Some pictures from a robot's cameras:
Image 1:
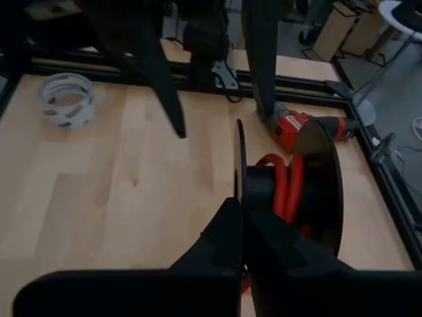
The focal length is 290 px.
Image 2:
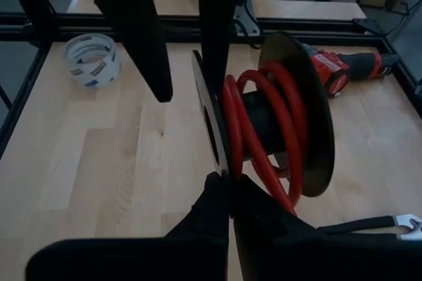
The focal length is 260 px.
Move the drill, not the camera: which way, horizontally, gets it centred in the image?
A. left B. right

A. left

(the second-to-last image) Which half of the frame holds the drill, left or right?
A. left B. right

B. right

